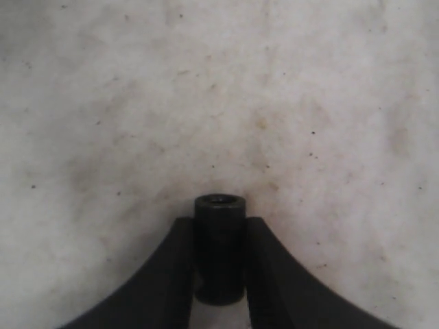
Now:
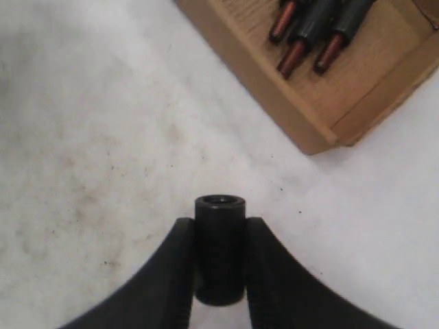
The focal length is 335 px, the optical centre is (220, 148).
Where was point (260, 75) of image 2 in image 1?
out of view
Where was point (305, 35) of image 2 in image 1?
out of view
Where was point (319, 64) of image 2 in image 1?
out of view
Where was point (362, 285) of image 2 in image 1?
out of view
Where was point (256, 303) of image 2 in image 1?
on the gripper
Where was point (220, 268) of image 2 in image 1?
moved
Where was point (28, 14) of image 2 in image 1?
out of view
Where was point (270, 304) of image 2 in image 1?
on the gripper
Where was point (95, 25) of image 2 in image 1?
out of view
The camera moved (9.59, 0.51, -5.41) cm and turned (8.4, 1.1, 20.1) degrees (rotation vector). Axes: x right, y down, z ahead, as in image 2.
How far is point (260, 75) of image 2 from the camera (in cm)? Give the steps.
Match in image 1: out of view, so can't triangulate
Estimated depth ≈ 17.7 cm
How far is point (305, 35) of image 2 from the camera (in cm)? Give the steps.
Match in image 1: out of view, so can't triangulate
Estimated depth ≈ 20.5 cm
